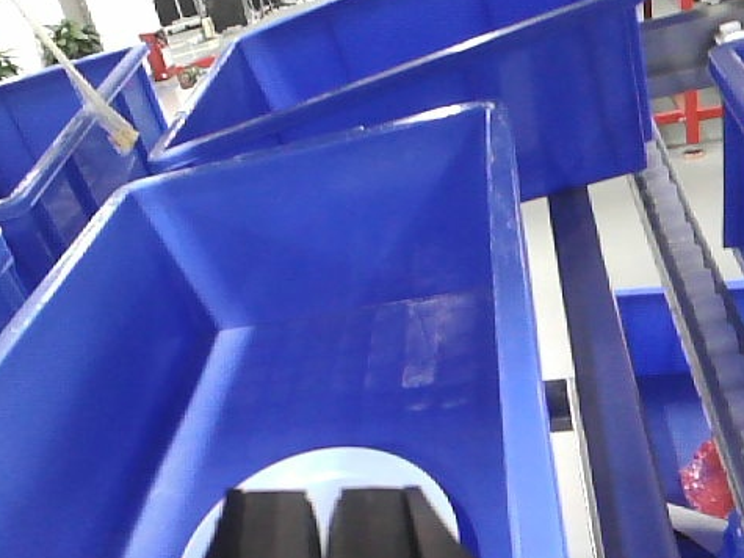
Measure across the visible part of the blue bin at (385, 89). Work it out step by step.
True size ~ 46.9 cm
Edge pixels: (201, 89), (646, 89)
Size in the image = 646 - 201 = 445 px
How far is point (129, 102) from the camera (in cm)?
103.4
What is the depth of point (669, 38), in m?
1.083
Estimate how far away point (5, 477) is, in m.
0.489
